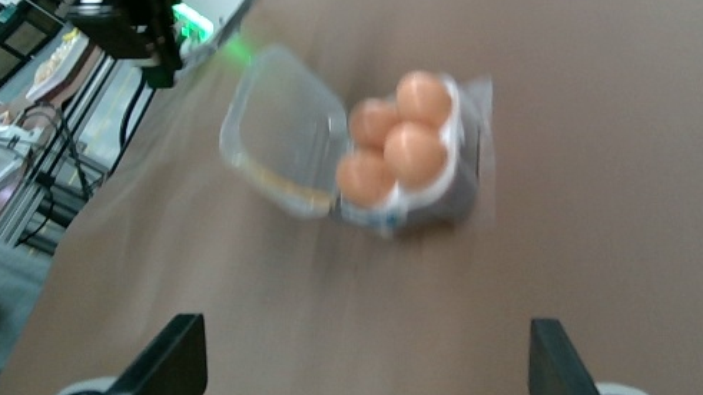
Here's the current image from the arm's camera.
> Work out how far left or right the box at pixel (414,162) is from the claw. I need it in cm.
1.6 cm right.
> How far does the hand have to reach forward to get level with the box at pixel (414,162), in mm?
204 mm.
